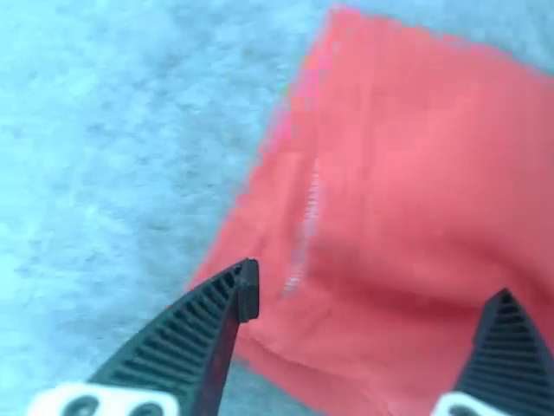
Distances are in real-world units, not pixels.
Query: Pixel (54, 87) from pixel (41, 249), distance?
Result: ~6.8 centimetres
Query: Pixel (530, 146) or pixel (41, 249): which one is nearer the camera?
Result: Pixel (530, 146)
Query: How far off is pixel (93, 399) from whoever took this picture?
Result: ~7.3 centimetres
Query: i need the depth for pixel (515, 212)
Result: ~13.7 centimetres
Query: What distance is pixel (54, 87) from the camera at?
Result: ~15.9 centimetres
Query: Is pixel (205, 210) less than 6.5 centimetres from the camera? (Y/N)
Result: N
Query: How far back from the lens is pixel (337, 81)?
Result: ~14.7 centimetres
